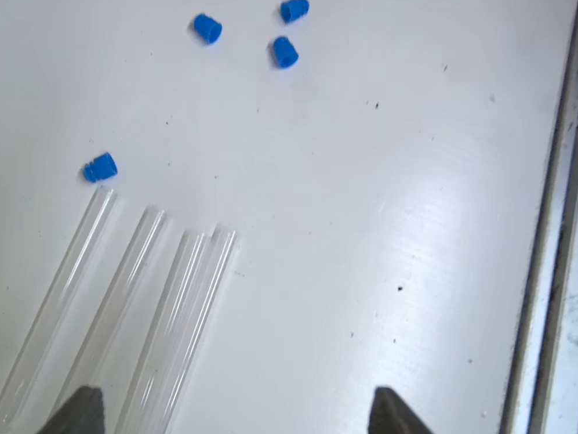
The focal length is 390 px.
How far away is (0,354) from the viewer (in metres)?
0.228

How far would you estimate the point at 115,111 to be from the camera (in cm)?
27.2

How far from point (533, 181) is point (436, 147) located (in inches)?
2.83

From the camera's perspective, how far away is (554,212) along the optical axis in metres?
0.306

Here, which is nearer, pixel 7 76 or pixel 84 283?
pixel 84 283

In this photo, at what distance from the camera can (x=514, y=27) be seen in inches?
13.36

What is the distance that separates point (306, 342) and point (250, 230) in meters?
0.077

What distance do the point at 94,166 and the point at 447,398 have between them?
10.57 inches

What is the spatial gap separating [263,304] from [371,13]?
0.775 feet

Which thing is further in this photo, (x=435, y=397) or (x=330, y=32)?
(x=330, y=32)

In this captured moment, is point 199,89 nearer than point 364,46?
Yes

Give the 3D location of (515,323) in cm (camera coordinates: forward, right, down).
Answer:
(28.5, 14.6, 6.4)

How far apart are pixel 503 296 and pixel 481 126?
117 millimetres

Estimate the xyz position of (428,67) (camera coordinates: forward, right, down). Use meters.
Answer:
(0.319, 0.107, -0.112)

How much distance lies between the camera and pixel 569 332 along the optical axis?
0.288 m

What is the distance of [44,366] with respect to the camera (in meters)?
0.231

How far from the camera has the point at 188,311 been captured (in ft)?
0.826

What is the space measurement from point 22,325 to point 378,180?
0.844 feet

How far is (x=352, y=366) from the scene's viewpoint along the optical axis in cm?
26.1

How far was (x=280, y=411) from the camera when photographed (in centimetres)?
24.9

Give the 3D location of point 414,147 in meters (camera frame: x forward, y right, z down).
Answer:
(0.302, 0.090, -0.050)
